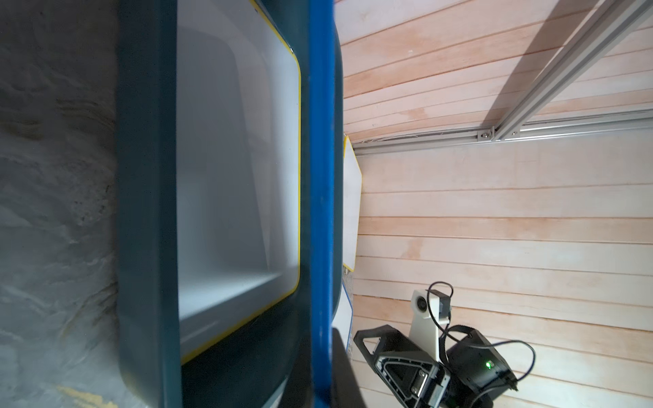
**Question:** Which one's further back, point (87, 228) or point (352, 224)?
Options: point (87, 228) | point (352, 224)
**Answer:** point (352, 224)

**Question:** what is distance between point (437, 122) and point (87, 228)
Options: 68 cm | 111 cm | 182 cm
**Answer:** 68 cm

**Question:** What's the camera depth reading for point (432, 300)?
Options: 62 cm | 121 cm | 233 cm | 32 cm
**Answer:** 32 cm

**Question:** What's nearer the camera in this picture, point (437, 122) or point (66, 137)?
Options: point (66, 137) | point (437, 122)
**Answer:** point (66, 137)

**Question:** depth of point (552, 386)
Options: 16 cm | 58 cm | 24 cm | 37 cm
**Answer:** 58 cm

